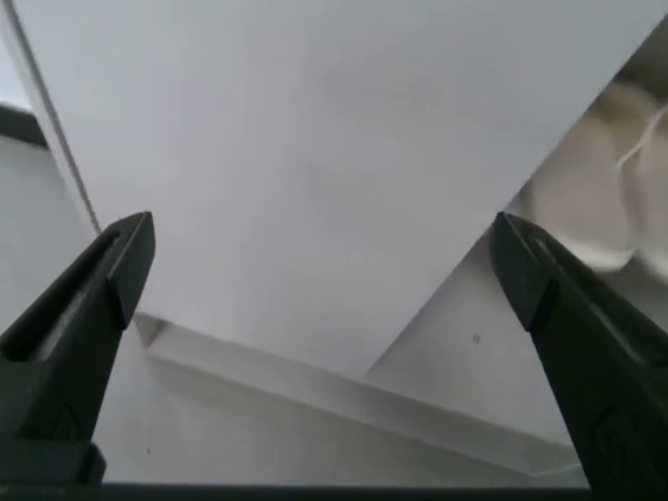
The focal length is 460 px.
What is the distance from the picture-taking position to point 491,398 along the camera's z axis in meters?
0.478

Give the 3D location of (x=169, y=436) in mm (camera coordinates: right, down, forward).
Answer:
(-193, 218, 516)

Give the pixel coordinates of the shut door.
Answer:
(311,125)

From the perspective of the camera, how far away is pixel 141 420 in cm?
52.0

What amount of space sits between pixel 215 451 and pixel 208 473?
2.5cm

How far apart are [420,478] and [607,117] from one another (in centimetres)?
42.8

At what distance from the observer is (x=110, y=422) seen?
1.692 feet

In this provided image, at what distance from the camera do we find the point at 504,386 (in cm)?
48.7

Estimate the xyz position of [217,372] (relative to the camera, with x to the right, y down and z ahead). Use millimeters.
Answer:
(-146, 152, 558)

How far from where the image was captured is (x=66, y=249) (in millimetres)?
638

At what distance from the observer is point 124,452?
1.659ft

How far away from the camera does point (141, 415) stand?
523 mm

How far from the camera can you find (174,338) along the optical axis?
22.55 inches
